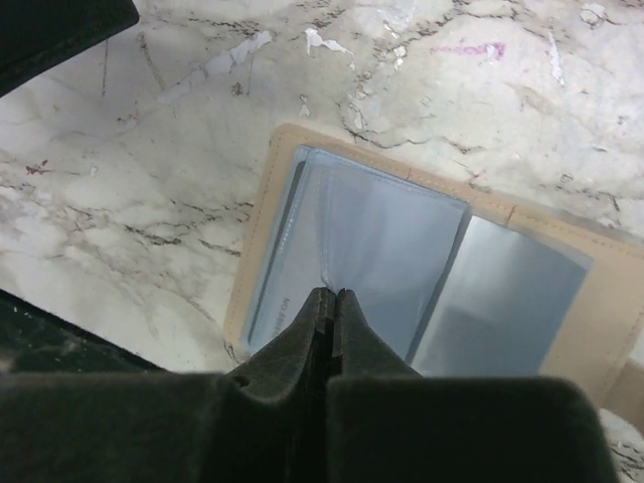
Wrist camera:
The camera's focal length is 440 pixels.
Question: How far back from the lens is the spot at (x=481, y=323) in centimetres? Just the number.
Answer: 18

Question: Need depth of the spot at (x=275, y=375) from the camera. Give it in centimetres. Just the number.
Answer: 8

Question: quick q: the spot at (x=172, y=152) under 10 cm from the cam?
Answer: No.

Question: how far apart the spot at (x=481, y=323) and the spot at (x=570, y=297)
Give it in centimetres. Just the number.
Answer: 4

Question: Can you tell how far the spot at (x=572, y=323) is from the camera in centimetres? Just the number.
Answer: 17

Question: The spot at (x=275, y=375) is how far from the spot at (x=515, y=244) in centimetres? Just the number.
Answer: 12

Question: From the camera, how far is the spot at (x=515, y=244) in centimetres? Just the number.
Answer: 17

